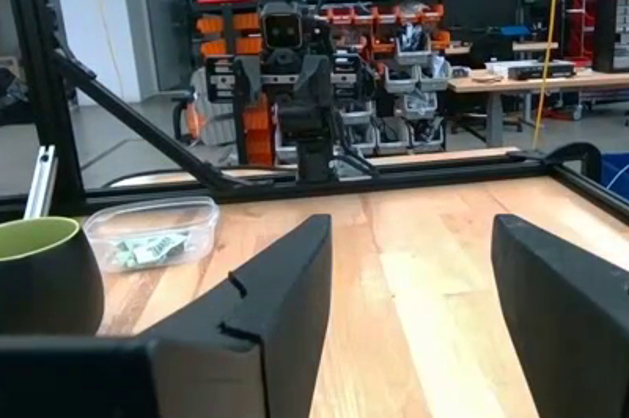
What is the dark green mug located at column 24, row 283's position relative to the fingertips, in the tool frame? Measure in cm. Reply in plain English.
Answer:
25.2 centimetres to the left, 16.3 centimetres down and 20.7 centimetres forward to reach the dark green mug located at column 24, row 283.
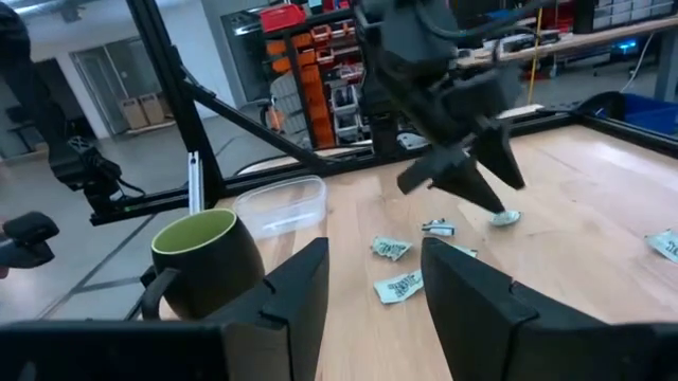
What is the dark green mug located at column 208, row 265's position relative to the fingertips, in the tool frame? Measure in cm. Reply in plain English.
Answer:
13.3 centimetres to the left, 11.8 centimetres down and 17.5 centimetres forward to reach the dark green mug located at column 208, row 265.
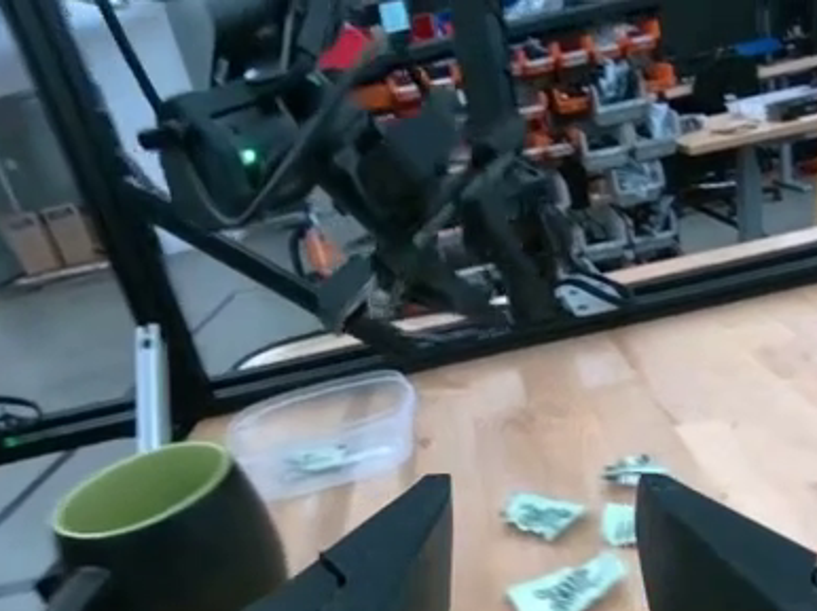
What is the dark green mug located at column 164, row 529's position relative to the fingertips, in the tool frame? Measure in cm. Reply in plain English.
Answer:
15.1 centimetres to the left, 11.4 centimetres down and 16.8 centimetres forward to reach the dark green mug located at column 164, row 529.
